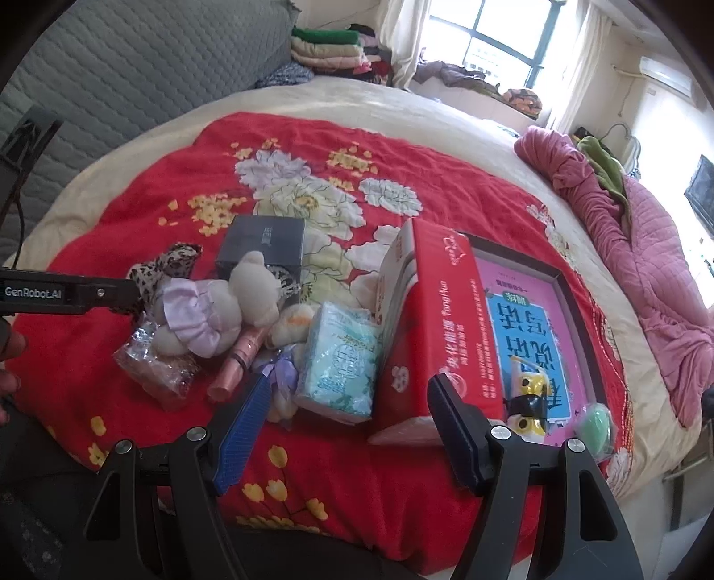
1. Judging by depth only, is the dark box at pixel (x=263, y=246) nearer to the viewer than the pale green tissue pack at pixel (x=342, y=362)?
no
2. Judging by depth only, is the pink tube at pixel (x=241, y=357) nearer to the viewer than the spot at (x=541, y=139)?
yes
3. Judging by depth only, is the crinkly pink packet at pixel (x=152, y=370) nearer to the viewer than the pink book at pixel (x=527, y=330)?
yes
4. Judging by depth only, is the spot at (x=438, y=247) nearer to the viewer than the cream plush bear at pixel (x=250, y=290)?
no
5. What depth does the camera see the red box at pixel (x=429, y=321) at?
about 17.5 centimetres
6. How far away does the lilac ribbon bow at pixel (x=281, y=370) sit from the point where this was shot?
about 19.1 centimetres
